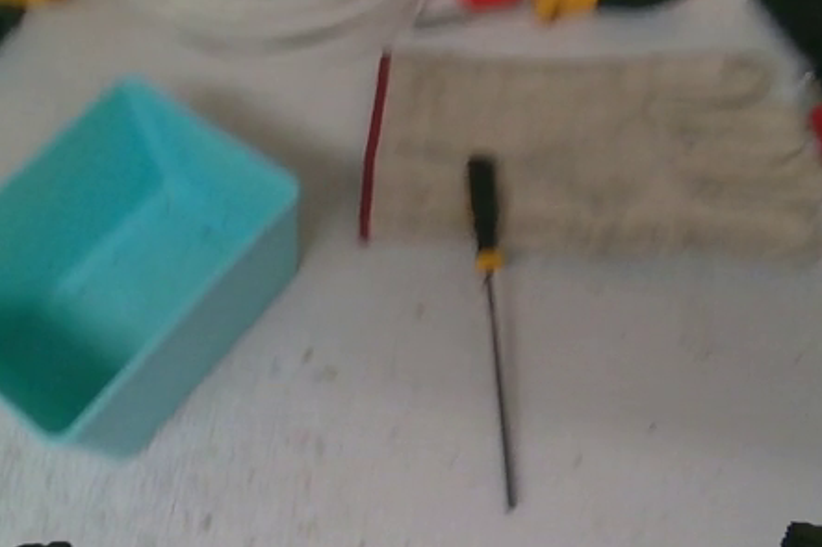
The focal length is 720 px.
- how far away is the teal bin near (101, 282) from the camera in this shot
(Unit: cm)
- 36.4 centimeters.
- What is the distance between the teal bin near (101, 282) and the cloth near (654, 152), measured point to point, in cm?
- 29.4 centimeters.
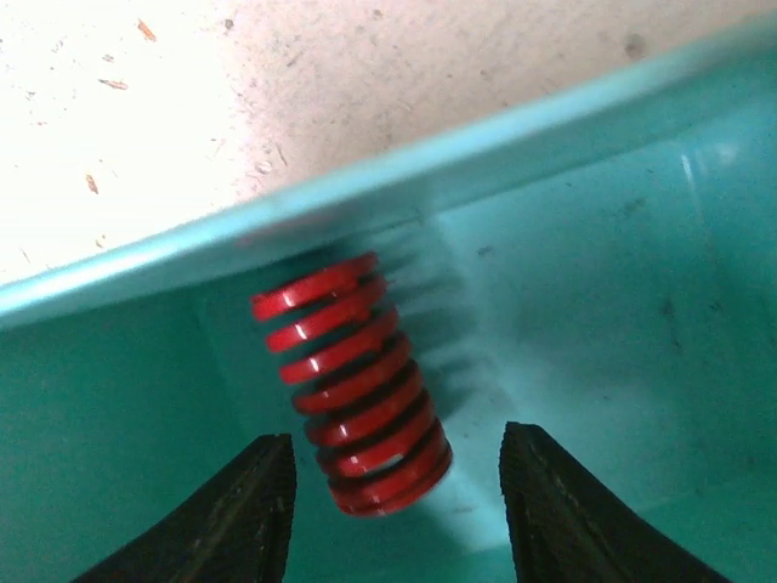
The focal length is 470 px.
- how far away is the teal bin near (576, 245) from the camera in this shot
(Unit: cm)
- 11.2 centimeters.
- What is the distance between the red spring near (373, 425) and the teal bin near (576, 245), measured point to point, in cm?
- 6.4 centimeters.
